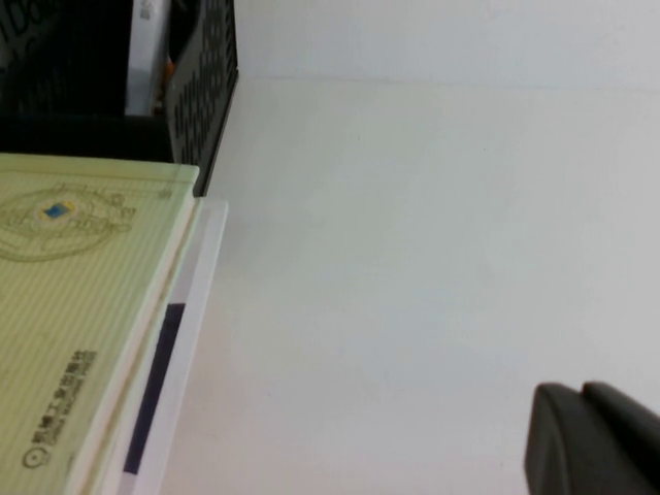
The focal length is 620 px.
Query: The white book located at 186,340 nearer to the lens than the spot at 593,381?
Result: yes
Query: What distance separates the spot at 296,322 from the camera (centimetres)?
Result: Its depth is about 33.8 cm.
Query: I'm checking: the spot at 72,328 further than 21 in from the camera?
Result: no
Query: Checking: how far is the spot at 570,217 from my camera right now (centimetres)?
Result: Estimated at 41.7 cm.
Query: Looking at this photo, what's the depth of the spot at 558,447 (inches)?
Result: Approximately 3.9 in.
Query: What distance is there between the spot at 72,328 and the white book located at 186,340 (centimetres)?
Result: It comes to 5.8 cm.
